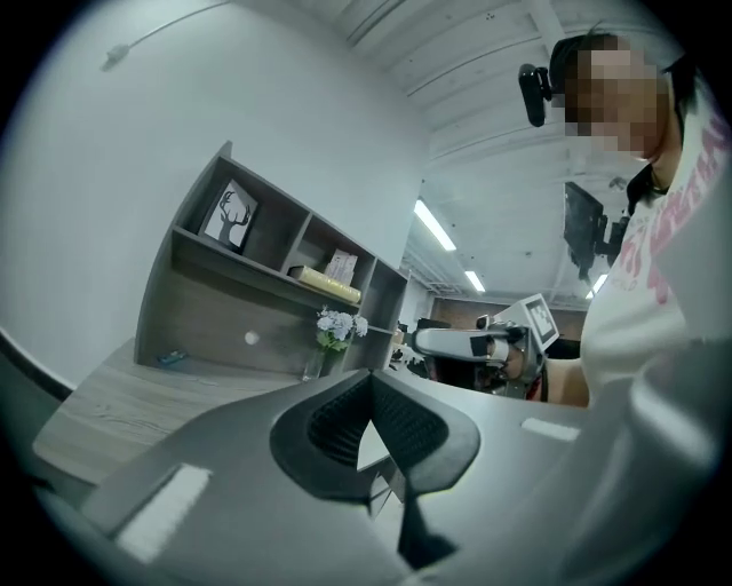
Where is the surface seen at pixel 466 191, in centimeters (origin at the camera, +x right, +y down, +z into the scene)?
(128.5, -124.8, 192.8)

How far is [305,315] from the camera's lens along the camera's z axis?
648mm

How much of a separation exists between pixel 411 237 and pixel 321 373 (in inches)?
129.15

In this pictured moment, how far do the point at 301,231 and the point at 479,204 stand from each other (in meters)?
2.53

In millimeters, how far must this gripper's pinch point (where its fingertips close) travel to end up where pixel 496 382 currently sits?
163

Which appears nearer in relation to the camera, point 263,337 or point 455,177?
point 263,337

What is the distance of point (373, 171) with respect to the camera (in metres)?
0.84

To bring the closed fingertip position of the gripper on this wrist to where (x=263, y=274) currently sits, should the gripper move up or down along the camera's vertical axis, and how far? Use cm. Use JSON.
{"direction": "up", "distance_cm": 9.3}

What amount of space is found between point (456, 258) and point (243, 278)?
3.77 meters

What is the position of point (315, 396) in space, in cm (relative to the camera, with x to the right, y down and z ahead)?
(-2.6, 5.3, 7.3)

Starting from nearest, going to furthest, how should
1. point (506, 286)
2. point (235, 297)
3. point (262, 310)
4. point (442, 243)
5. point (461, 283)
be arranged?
point (235, 297)
point (262, 310)
point (442, 243)
point (506, 286)
point (461, 283)

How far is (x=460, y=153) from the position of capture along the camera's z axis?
1.47m

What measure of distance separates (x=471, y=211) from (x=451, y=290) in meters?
3.19

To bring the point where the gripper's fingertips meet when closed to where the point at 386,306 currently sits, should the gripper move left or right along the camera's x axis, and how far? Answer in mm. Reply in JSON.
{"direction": "right", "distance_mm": 84}

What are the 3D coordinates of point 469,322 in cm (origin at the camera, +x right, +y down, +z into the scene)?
(301.2, 106.8, 466.0)

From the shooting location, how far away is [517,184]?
147.6 cm

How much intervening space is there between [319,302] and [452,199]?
2.42m

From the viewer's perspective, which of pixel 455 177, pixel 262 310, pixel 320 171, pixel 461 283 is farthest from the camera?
pixel 461 283

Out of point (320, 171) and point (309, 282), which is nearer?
point (309, 282)

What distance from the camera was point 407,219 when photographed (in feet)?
3.45

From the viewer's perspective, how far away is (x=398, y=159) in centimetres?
97.8

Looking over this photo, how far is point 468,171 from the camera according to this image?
163.5 centimetres

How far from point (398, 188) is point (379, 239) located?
401mm

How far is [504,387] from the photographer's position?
0.15 m

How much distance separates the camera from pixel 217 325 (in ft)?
1.42

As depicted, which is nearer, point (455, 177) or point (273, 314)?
point (273, 314)

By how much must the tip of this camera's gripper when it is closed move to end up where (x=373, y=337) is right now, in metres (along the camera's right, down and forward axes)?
(0.018, 0.209, 0.760)
